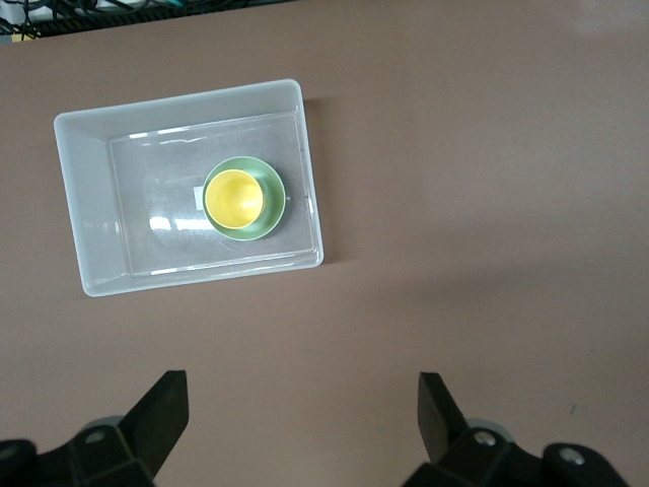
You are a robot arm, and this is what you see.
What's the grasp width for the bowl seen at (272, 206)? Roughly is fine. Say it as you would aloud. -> Eleven centimetres.
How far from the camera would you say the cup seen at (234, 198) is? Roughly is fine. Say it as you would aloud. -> Fifty-four centimetres.
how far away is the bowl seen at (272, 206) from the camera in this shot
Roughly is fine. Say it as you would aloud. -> Fifty-five centimetres.
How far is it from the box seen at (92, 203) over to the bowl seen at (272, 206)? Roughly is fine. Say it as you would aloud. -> Twenty-five centimetres.
